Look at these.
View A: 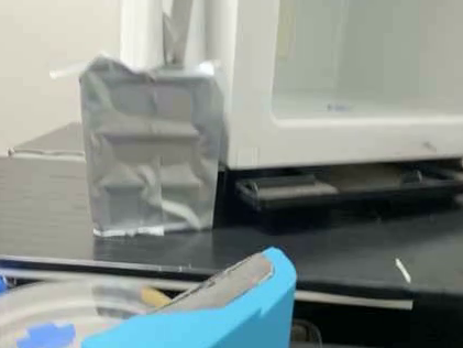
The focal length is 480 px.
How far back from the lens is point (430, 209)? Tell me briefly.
Estimated at 41.7 centimetres.
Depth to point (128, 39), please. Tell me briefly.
Roughly 30.9 centimetres from the viewpoint.
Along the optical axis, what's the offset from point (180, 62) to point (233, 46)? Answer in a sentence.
That's about -7.4 centimetres.
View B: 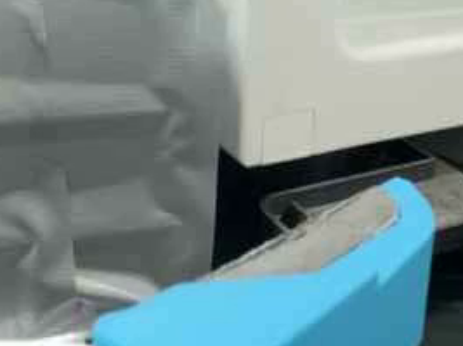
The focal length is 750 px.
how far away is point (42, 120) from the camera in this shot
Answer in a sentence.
I'd estimate 20.0 centimetres.
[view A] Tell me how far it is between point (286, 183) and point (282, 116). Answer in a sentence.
The distance is about 5.4 centimetres.
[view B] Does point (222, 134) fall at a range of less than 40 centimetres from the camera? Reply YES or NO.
YES
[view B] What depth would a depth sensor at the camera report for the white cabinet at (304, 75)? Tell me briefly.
23.4 centimetres, roughly.
